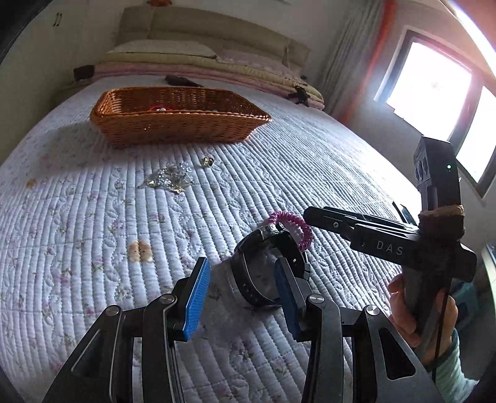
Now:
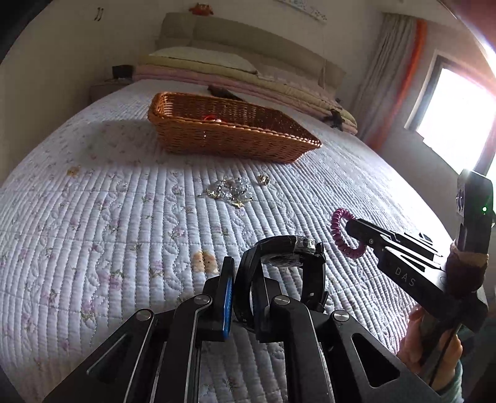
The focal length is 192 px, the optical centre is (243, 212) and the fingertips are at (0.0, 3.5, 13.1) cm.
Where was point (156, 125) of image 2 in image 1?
[97, 124]
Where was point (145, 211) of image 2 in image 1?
[89, 210]
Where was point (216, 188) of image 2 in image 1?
[156, 177]
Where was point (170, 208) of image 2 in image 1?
[111, 203]
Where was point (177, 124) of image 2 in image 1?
[116, 120]
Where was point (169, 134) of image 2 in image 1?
[110, 130]
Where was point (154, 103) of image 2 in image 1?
[98, 103]
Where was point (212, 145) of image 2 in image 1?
[155, 135]
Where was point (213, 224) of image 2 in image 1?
[150, 213]
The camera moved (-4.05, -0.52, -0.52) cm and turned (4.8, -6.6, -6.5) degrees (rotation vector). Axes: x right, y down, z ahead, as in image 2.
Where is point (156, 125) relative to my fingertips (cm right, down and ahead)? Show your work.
Match in image 1: (97, 124)
Lens distortion: too large to triangulate
Estimated depth: about 20.1 cm
Right of the camera: about -10.8 cm
Down from the camera: about -10.7 cm
Offset = (right, down, depth) - fingertips = (-10.8, -10.7, 20.1) - (0.0, 3.5, 13.1) = (-10.8, -14.2, 7.0) cm
Between the fingers? no
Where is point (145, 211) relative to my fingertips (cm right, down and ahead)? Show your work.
Match in image 1: (89, 210)
Lens distortion: too large to triangulate
Estimated depth: about 16.6 cm
Right of the camera: about -9.4 cm
Down from the camera: about 0.0 cm
Offset = (right, down, depth) - fingertips = (-9.4, 0.0, 16.6) - (0.0, 3.5, 13.1) = (-9.4, -3.5, 3.5) cm
Between the fingers? no
